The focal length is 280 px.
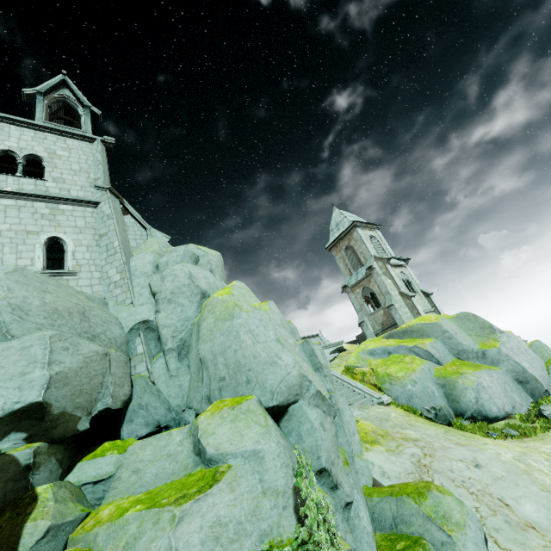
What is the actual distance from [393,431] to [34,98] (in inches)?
1030

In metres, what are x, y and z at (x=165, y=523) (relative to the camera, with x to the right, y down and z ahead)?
(-1.73, 3.92, 4.35)

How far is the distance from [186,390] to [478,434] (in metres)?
13.5

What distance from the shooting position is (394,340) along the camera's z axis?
22.7 metres

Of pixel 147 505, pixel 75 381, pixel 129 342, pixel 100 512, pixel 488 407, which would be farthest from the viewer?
pixel 488 407

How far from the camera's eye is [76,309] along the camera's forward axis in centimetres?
879

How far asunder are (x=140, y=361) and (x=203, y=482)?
257 inches

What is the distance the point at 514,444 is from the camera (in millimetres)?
12547

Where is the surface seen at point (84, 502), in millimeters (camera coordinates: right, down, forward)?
(-4204, 5002, 6074)

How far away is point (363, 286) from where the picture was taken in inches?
1265

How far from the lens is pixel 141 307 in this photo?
36.9ft

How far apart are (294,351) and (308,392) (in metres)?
1.35

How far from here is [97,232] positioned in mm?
13375

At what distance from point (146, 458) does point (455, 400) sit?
16.9m

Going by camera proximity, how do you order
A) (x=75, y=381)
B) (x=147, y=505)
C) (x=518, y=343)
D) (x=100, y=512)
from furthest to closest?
1. (x=518, y=343)
2. (x=75, y=381)
3. (x=100, y=512)
4. (x=147, y=505)

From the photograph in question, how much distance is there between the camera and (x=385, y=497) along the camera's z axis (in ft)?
25.6

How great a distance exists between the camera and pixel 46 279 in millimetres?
8867

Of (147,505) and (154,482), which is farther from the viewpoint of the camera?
(154,482)

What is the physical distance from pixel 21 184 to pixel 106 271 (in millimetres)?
5814

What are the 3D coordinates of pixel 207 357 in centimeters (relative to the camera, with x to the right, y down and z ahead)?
(-197, 237, 793)

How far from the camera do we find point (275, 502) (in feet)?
16.8

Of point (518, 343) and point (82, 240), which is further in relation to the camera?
point (518, 343)

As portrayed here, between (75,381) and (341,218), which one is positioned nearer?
(75,381)
